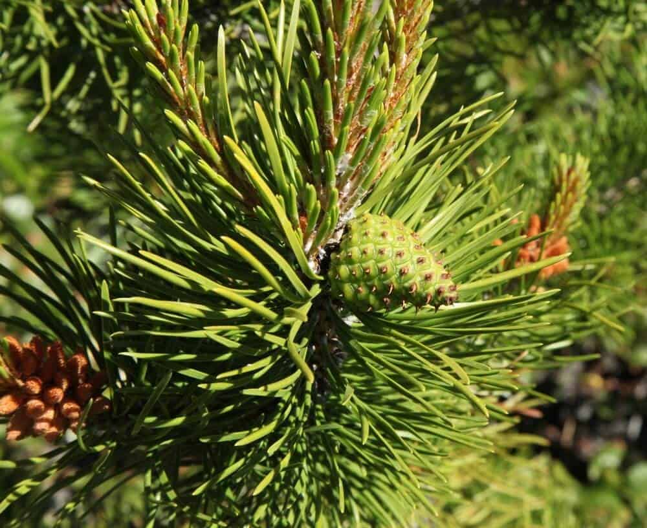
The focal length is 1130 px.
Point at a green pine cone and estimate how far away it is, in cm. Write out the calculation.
Location: (387, 267)
Opposite edges: (334, 253), (455, 290)
Apparent size = sqrt((455 - 334)^2 + (290 - 253)^2) = 127 px
True size: about 4.0 cm
Distance from the camera = focal length * true size / apparent size = 1130 * 4.0 / 127 = 35.6 cm
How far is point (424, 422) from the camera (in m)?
0.398
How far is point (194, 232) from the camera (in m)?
0.378
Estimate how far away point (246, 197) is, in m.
0.370
